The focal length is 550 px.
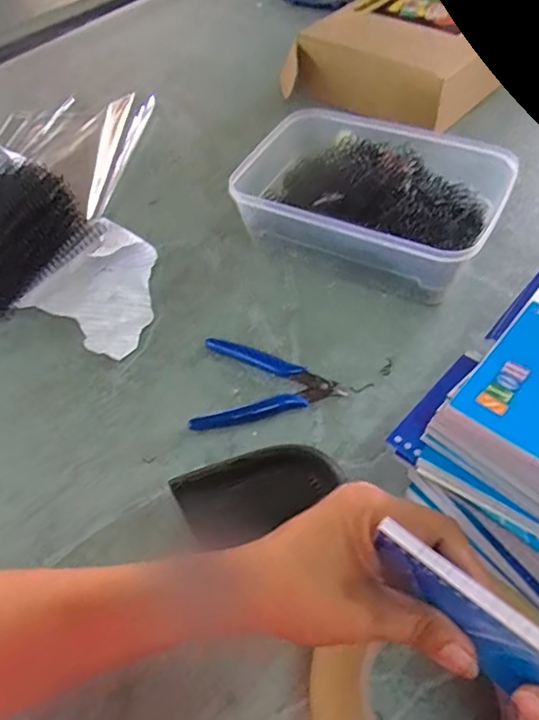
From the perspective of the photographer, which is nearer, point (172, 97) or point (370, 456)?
point (370, 456)

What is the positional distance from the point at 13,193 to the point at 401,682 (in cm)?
52.9

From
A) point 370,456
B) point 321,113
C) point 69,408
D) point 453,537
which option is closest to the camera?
point 453,537

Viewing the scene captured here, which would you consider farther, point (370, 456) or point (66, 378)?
point (66, 378)

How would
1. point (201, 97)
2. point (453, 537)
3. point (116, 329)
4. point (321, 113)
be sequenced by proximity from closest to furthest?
point (453, 537)
point (116, 329)
point (321, 113)
point (201, 97)

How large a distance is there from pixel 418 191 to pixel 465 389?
32.2cm

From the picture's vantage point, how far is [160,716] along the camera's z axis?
315mm

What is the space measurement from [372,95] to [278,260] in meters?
0.279

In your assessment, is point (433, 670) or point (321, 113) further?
point (321, 113)

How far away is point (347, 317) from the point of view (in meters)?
0.493

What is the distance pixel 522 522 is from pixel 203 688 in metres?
0.207

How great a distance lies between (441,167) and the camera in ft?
1.790

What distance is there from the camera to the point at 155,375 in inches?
18.33

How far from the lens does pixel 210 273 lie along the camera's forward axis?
546mm

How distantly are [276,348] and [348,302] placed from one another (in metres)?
0.084

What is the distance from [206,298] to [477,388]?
0.317 m

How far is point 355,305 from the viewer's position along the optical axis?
500 millimetres

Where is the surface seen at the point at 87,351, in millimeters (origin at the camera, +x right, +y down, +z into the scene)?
(-164, -8, 491)

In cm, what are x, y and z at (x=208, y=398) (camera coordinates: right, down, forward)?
(-5.0, 3.2, 44.6)

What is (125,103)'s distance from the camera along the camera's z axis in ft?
2.485

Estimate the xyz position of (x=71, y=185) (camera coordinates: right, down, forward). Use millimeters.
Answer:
(-218, -192, 601)

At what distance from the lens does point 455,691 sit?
1.018 feet

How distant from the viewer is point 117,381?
46.5 cm
